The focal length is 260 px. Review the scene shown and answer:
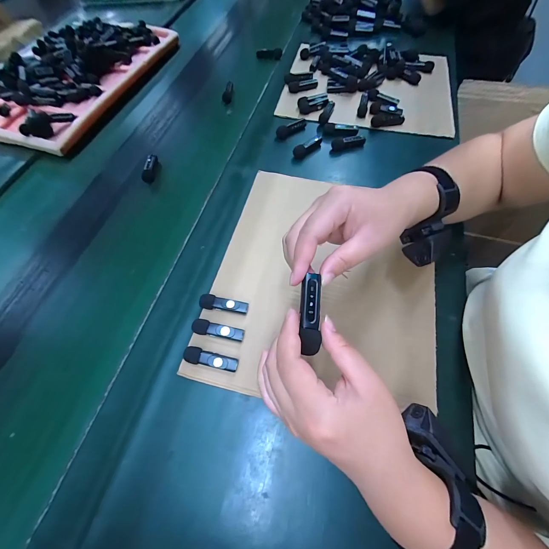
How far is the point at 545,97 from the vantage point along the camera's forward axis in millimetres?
596

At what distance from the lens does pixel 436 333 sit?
32.6 centimetres

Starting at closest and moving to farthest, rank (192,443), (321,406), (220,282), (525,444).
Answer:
(321,406) → (525,444) → (192,443) → (220,282)

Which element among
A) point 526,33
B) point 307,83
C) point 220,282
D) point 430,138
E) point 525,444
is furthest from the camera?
point 526,33

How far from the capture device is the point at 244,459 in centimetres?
27.2

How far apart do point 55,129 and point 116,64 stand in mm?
240

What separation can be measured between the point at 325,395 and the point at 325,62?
686 millimetres

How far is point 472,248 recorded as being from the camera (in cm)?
64.4

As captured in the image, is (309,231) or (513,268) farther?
(513,268)

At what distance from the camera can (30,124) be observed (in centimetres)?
49.5

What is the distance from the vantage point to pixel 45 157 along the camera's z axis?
52.5cm

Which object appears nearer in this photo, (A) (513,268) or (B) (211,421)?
(A) (513,268)

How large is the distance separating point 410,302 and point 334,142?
0.322 m

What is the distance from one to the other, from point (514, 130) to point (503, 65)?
2.388 ft

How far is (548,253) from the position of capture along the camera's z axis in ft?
0.679

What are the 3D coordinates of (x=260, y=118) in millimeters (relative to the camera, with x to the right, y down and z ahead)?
(-28, -312, 511)

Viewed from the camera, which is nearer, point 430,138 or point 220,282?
point 220,282

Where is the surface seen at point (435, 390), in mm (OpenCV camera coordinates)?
(185, 134, 295)

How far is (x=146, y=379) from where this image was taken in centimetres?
31.0

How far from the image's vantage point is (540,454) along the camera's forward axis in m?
0.189

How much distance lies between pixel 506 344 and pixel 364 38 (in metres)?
0.781

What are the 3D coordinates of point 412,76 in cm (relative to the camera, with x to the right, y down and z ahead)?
(29.8, -42.8, 55.4)

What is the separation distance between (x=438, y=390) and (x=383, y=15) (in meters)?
0.885
